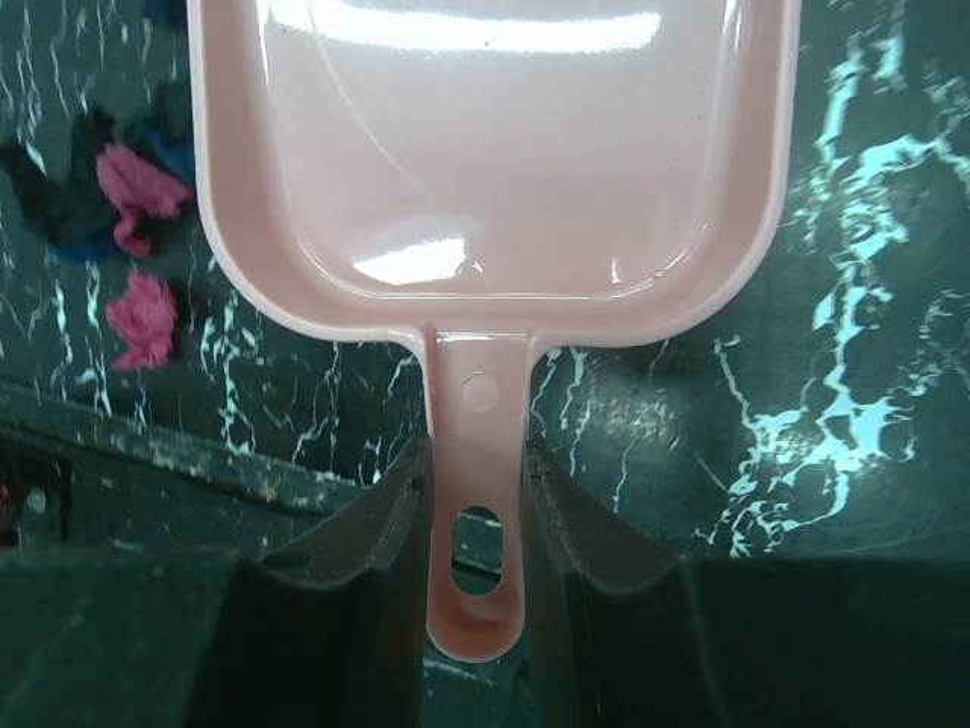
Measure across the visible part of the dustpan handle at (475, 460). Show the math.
Physical size ≈ 7.8 cm
Opposite edges: (472, 660), (478, 336)
Size in pixels = √((478 − 472)² + (660 − 336)²) = 324 px
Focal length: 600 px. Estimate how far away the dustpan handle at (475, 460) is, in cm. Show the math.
Distance from the camera = focal length × physical size ÷ size in pixels = 600 × 7.8 ÷ 324 = 14.4 cm
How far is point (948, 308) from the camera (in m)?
0.247
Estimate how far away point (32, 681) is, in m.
0.030
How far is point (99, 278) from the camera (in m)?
0.415
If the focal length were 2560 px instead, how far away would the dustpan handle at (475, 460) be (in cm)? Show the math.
Distance from the camera = focal length × physical size ÷ size in pixels = 2560 × 7.8 ÷ 324 = 61.6 cm
